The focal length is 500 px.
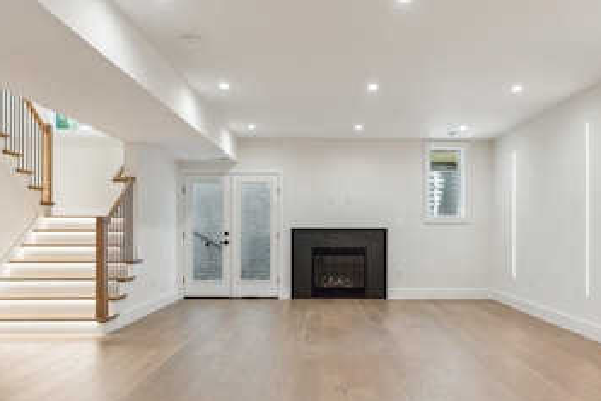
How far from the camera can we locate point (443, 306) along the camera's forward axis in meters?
7.40

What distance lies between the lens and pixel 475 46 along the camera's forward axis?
4.23m

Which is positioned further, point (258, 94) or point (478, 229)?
point (478, 229)

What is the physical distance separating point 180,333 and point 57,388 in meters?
1.95

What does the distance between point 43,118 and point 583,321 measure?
8.59 m

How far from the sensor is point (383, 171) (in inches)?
335

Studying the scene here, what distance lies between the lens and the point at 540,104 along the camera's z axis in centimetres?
604

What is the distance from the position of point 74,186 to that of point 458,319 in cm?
634

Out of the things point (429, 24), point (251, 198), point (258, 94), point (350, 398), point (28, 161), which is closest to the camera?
point (350, 398)

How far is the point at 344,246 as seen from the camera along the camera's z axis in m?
8.35

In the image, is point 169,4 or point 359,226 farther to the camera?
point 359,226

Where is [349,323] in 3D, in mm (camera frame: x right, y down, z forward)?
(614, 1520, 6019)

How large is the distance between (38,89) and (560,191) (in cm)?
558

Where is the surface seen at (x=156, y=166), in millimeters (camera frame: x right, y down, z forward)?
(-2088, -482, 7547)

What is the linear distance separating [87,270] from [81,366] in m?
2.37

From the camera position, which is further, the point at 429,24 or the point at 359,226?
the point at 359,226

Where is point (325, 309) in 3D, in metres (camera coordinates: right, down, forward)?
(0.38, 1.60, 7.15)

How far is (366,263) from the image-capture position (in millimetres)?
8318

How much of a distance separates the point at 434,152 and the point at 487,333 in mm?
3983

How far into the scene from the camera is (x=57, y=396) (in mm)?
3408

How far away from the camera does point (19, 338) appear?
535 centimetres

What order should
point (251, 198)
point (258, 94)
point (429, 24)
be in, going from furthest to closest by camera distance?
point (251, 198)
point (258, 94)
point (429, 24)

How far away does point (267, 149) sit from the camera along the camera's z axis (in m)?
8.63
